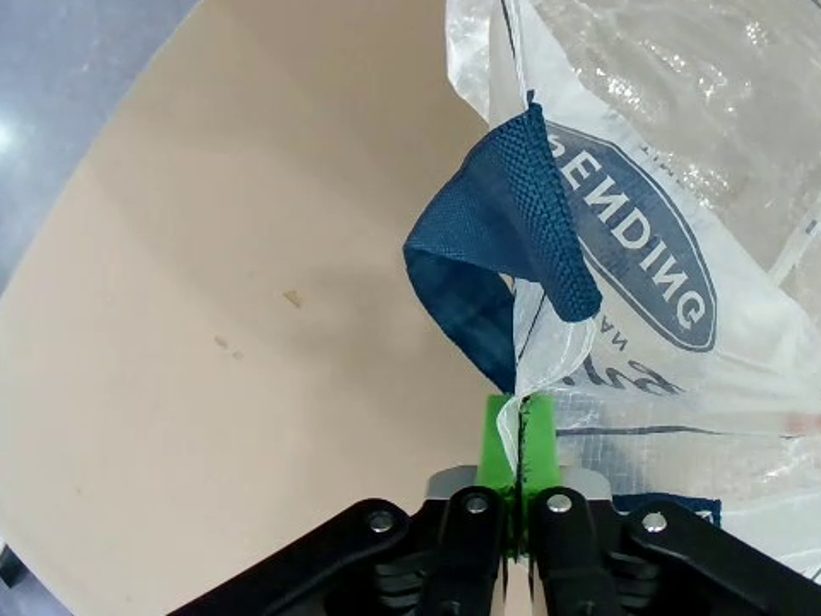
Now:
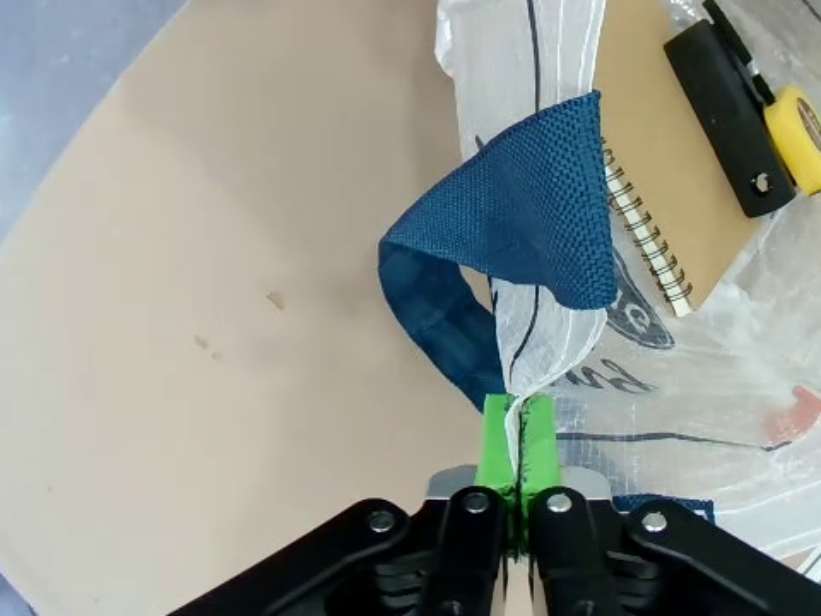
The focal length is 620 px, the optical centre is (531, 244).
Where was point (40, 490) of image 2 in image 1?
[71, 494]
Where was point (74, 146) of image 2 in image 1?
[91, 156]
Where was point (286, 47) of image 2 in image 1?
[294, 48]
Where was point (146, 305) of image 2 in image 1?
[168, 309]
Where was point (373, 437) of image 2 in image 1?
[396, 431]
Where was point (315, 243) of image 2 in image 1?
[332, 241]
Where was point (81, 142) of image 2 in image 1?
[97, 153]
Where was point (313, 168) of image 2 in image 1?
[327, 167]
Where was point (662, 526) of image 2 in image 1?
on the gripper
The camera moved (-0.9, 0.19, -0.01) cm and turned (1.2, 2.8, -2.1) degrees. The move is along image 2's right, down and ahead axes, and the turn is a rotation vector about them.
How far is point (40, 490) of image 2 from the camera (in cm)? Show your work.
Same point in image 1: (71, 494)
Lens distortion: too large to triangulate
Estimated depth ≈ 33.2 cm
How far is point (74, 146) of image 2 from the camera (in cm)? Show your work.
Same point in image 1: (91, 156)
Lens distortion: too large to triangulate
Estimated depth ≈ 34.0 cm
